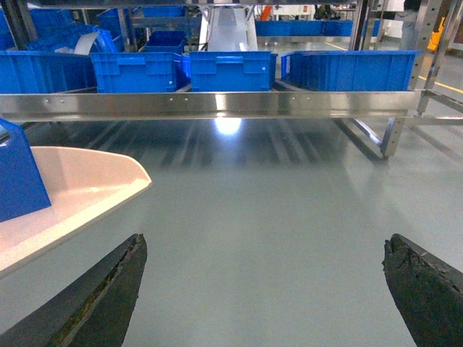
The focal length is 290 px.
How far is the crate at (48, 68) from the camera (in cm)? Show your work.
True size ≈ 14.6 cm
Edges: (48, 52), (48, 92)
Apparent size = 92 − 52 = 40 px
Depth = focal length × true size ÷ apparent size = 290 × 14.6 ÷ 40 = 105.8 cm
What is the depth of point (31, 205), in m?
0.264
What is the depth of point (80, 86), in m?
1.322
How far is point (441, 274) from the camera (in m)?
0.078
